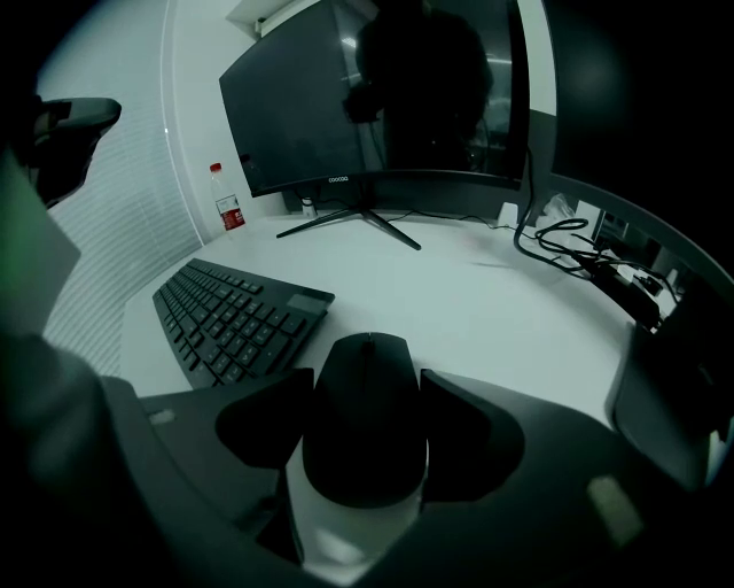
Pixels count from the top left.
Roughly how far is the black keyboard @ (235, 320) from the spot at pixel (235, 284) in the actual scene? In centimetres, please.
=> I get 6.6 centimetres.
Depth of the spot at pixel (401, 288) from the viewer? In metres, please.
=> Looks like 0.192 metres.
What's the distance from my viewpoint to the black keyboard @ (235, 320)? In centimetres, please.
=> Roughly 14.3 centimetres from the viewpoint.
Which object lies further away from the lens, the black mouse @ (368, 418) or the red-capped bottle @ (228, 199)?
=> It's the red-capped bottle.
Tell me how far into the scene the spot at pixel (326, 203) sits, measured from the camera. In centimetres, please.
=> It's roughly 46.4 centimetres from the lens.
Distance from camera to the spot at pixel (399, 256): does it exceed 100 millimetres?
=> Yes.
